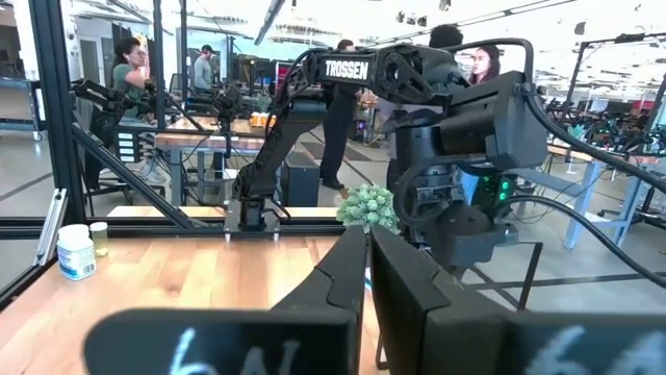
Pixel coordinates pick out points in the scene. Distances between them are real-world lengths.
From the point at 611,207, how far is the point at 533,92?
4.236 metres

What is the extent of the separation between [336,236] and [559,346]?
77.8 centimetres

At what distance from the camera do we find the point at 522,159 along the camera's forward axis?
0.267 meters

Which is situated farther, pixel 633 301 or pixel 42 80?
pixel 633 301

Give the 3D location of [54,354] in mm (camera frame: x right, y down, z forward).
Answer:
(-343, 205, 409)

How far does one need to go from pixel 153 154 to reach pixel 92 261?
5.374 feet

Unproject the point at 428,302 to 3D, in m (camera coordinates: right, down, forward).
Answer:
(0.018, 0.021, 0.061)

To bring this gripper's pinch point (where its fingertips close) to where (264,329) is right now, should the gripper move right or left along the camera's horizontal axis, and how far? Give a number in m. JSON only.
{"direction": "left", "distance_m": 0.017}

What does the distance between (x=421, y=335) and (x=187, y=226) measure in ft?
2.468

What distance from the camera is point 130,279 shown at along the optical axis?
1.868 ft

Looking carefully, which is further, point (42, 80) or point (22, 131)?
point (22, 131)

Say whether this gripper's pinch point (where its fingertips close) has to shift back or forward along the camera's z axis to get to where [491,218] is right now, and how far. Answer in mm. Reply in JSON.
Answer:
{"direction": "forward", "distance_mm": 211}

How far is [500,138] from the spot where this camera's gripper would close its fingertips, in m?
0.206

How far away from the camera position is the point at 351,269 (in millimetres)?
74

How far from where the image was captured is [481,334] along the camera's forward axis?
4.3 cm

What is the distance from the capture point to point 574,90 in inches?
148.58

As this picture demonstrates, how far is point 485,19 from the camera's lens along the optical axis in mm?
4350

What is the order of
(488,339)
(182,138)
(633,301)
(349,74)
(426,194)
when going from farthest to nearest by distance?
(633,301) → (182,138) → (349,74) → (426,194) → (488,339)

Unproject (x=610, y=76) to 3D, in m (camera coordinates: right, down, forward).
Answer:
(3.009, -1.214, 3.568)

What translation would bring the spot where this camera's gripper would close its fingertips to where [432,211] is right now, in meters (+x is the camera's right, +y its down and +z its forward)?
(0.087, 0.004, 0.216)

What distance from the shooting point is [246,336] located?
3.4 cm

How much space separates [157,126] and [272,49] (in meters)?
2.733

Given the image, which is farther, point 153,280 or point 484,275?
point 484,275

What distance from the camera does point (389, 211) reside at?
2.276 ft

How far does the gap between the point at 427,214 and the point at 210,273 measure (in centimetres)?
44.1

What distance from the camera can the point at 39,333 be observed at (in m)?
0.439

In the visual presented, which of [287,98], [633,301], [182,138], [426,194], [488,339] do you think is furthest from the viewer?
[633,301]
